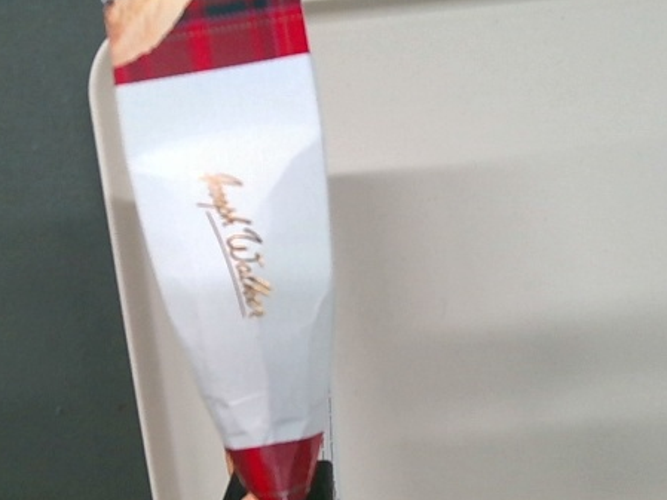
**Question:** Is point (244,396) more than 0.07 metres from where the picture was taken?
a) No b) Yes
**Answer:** b

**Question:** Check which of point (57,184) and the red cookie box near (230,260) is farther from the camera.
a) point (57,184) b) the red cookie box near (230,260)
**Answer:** a

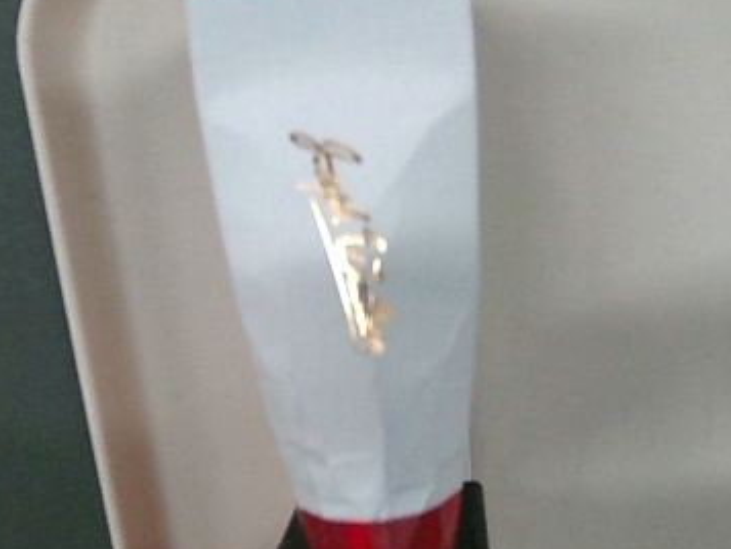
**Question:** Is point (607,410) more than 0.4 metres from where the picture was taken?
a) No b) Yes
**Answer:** a

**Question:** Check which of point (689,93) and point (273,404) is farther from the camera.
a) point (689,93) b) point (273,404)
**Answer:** a

